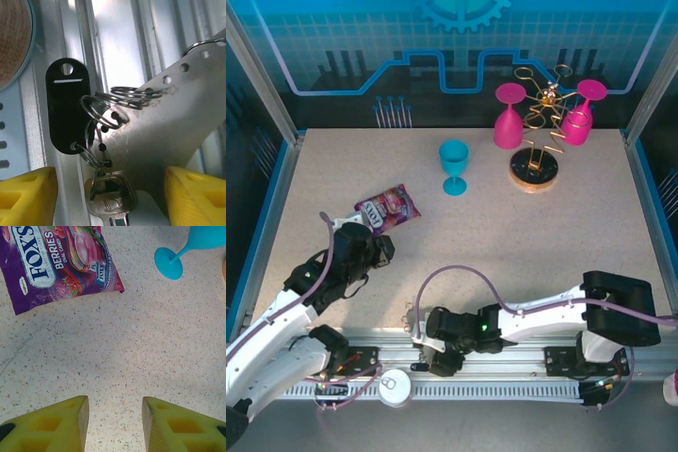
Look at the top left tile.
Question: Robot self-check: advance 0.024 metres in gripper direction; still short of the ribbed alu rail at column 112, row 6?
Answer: yes

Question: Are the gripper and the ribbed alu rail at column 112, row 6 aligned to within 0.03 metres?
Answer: no

